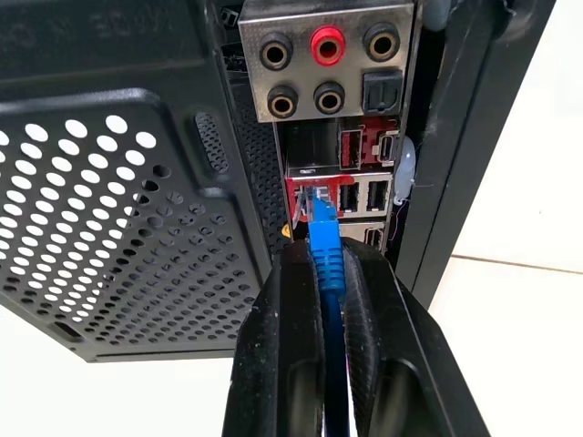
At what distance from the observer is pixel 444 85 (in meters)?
0.088

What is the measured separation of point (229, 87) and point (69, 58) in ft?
0.125

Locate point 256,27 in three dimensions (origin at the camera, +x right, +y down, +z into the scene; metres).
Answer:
(-0.007, -0.045, 0.085)

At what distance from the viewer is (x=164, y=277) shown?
0.151 meters

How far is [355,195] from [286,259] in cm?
5.0

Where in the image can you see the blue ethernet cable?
(326,259)

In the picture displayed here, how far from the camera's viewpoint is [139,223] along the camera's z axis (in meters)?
0.127

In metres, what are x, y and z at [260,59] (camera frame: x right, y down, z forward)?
(-0.007, -0.039, 0.087)

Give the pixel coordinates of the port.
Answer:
(313,195)

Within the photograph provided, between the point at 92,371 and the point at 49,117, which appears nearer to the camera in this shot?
the point at 49,117

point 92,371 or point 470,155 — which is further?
point 92,371

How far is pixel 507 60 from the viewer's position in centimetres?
8.2

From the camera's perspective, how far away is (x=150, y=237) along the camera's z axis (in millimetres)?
132

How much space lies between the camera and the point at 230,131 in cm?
10.1

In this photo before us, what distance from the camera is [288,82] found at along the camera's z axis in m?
0.094

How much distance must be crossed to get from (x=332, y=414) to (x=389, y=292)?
0.083 ft

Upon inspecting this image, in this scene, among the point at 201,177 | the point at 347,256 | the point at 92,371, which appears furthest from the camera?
the point at 92,371

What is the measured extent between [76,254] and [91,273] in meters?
0.013

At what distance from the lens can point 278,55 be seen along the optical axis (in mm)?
90
